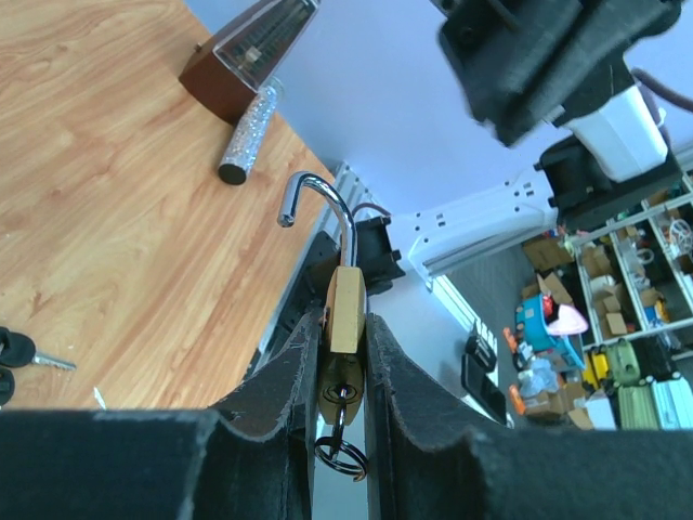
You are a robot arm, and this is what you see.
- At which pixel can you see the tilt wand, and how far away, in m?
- No tilt wand in view, so I can't say.
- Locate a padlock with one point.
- (347,306)
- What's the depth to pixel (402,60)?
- 0.755m, roughly.
